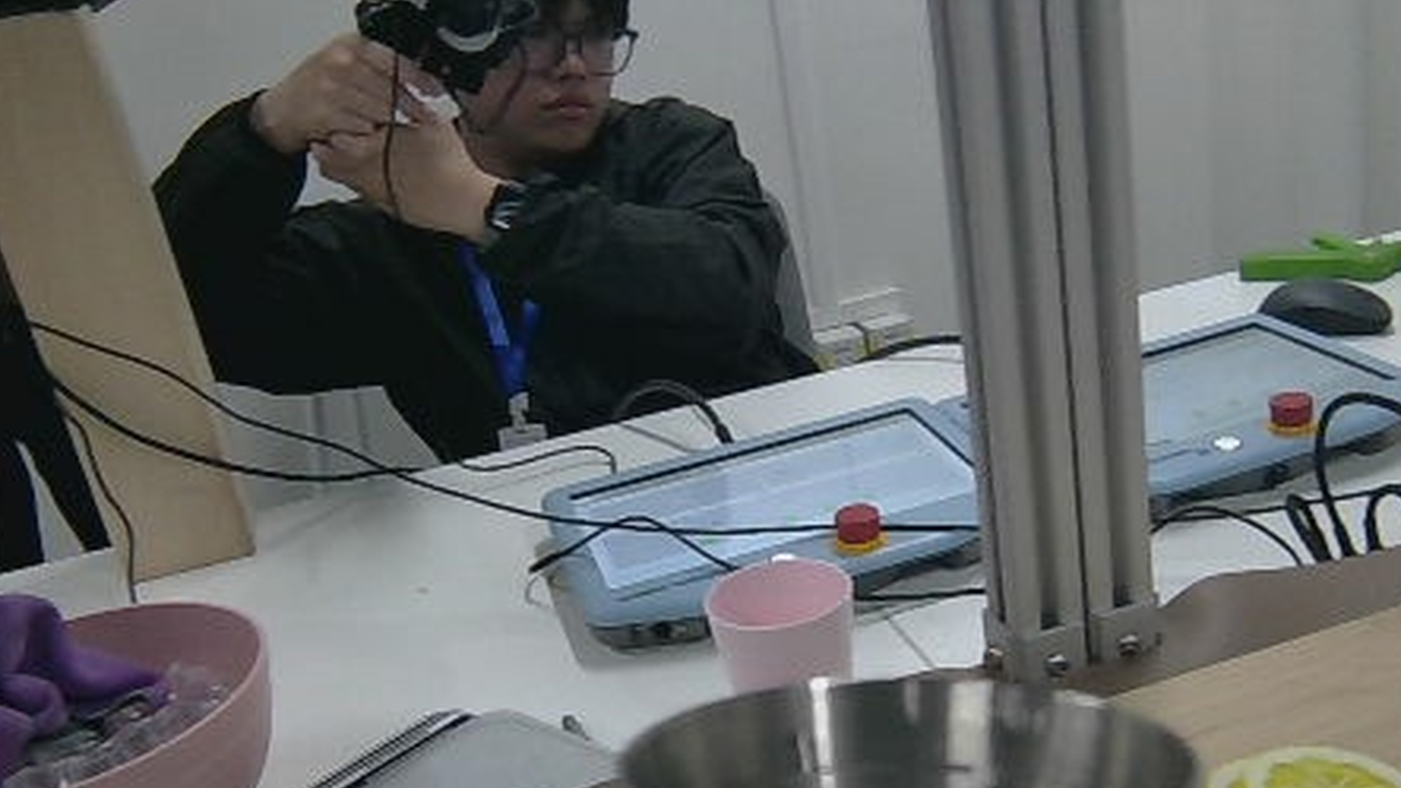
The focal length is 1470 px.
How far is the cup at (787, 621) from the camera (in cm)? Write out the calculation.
Physical size ≈ 7.1 cm
Opposite edges: (711, 631), (852, 613)
Size in the image = √((852 - 711)² + (631 - 613)²) = 142 px
Depth = focal length × physical size / size in the image = 1470 × 7.1 / 142 = 73.5 cm
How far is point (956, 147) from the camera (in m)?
0.511
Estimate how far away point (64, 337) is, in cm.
102.1
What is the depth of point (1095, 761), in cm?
12.5
